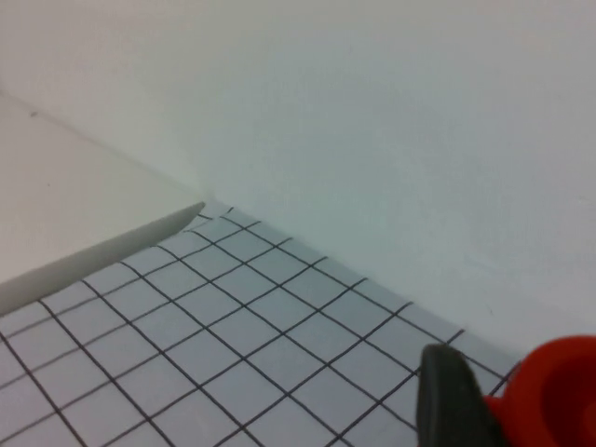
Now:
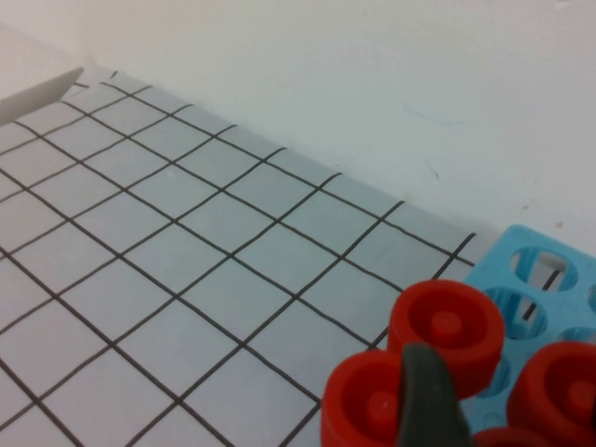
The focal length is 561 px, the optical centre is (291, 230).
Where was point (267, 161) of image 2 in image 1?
[353, 289]
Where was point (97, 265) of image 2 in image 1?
[227, 365]
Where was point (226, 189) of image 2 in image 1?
[322, 310]
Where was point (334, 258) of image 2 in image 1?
[408, 373]
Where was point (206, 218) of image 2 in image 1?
[307, 333]
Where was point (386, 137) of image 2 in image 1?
[450, 279]
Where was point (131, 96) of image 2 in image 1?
[245, 229]
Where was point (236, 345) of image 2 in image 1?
[334, 435]
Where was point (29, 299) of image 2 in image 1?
[180, 387]
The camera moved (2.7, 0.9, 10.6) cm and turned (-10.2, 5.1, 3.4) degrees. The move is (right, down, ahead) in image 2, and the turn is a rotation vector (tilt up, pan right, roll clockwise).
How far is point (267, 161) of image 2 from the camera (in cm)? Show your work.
In image 1: (353, 289)
Lens distortion: small
Corrected for the turn = (353, 289) rotated by (10.2, -5.1, -3.4) degrees = (303, 187)
Shift in x = 303 − 267 = 36 px
Pixels from centre = 303 − 291 = 12 px
Depth = (focal length × move right − pixels from centre × move ahead) / shift = (561 × 2.7 − 12 × 10.6) / 36 = (1514.7 − 127.2) / 36 = 1387.5 / 36 = 38.5 cm
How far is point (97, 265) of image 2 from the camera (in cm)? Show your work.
In image 1: (227, 365)
Lens distortion: small
Corrected for the turn = (227, 365) rotated by (10.2, -5.1, -3.4) degrees = (183, 269)
Shift in x = 183 − 97 = 86 px
Pixels from centre = 183 − 291 = -108 px
Depth = (focal length × move right − pixels from centre × move ahead) / shift = (561 × 2.7 − (-108) × 10.6) / 86 = (1514.7 − (-1144.8)) / 86 = 2659.5 / 86 = 30.9 cm
